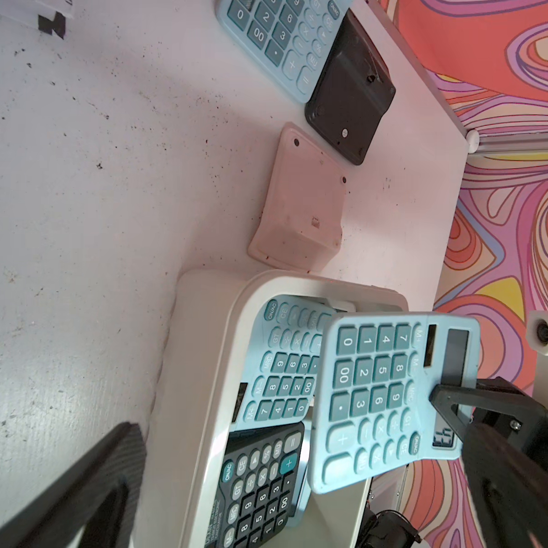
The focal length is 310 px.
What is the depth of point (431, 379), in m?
0.258
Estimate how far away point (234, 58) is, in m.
0.291
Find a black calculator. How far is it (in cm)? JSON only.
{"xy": [255, 505], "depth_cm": 29.2}
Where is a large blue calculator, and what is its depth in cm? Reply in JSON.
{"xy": [285, 31], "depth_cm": 30.4}
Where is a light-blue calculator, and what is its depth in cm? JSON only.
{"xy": [388, 356], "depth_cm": 22.8}
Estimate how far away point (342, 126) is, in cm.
39.1
